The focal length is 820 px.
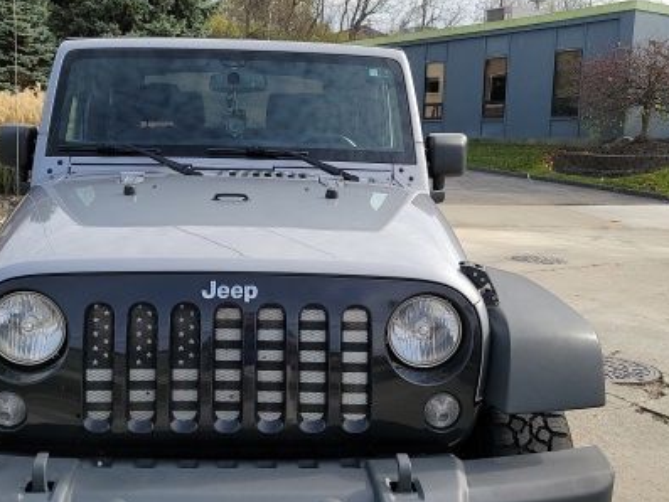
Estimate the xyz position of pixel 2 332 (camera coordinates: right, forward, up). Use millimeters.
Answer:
(-836, 2010, -206)

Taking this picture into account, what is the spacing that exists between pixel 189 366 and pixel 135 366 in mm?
136

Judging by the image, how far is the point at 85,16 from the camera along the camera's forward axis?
62.3 feet

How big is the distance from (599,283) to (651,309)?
1.02 m

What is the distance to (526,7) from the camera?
3670cm

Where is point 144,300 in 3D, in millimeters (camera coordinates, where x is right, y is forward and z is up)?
(-477, 2029, -124)

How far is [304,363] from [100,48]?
1.98m

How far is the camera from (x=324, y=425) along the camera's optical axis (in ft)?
6.91

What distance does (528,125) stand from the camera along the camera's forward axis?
26.5 m

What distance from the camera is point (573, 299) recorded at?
739cm

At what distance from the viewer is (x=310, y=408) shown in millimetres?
2099

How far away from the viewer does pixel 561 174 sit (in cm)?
2183

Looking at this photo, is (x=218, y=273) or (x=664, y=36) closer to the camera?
(x=218, y=273)

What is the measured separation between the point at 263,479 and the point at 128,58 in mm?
2101

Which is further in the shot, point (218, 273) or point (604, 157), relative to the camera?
point (604, 157)

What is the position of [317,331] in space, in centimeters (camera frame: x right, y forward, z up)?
(-4, 208, -20)

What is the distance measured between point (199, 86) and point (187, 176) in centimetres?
51

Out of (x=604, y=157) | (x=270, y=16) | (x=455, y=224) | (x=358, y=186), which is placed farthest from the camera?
(x=270, y=16)

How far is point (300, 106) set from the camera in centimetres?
339

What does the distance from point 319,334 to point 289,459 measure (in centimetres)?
34

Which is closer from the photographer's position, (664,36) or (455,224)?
(455,224)

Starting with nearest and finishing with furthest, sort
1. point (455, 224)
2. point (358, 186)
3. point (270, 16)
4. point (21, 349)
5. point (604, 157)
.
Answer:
point (21, 349) → point (358, 186) → point (455, 224) → point (604, 157) → point (270, 16)

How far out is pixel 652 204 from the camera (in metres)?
17.0
